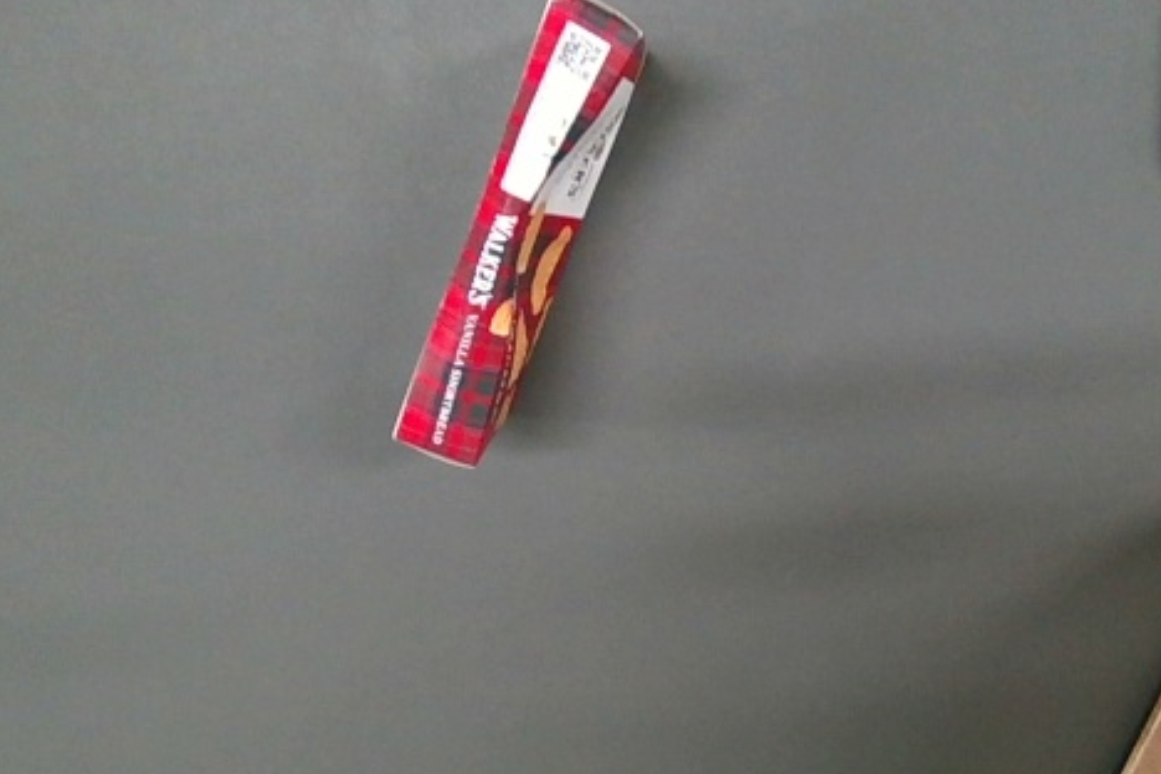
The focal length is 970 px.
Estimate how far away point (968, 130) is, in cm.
50.3
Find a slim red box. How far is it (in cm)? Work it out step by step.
Pixel: (584, 65)
Edges: (441, 458), (605, 6)
Apparent size = sqrt((605 - 441)**2 + (458 - 6)**2) = 481 px
True size ~ 20.8 cm
Distance from the camera = focal length * true size / apparent size = 970 * 20.8 / 481 = 41.9 cm
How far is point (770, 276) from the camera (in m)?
0.527
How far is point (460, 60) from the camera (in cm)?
48.8
